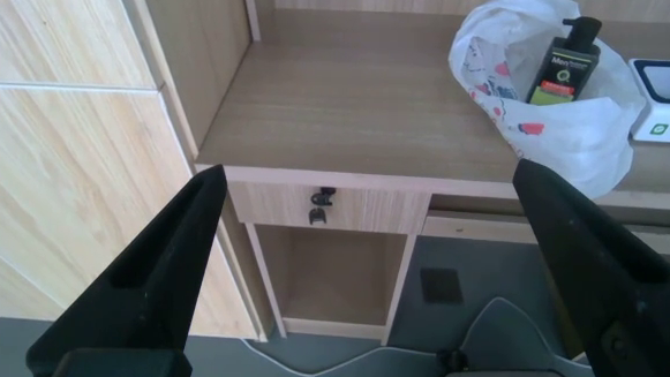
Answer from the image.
**How far back from the lens is pixel (x=471, y=299) in meters? Leave out the unit.**
1.073

**Which is more close to camera, pixel (x=328, y=92) or pixel (x=552, y=299)?**
pixel (x=328, y=92)

**distance from camera to pixel (x=165, y=316) in meters? Leave out the unit.**
0.085

**Checking: how far is pixel (x=165, y=316) from pixel (x=328, y=92) in meters? Leave out the unit.**
0.528

**Measure the straight-line distance from pixel (x=552, y=299) to pixel (x=294, y=289). Use meters. Leave out the unit.**
0.743

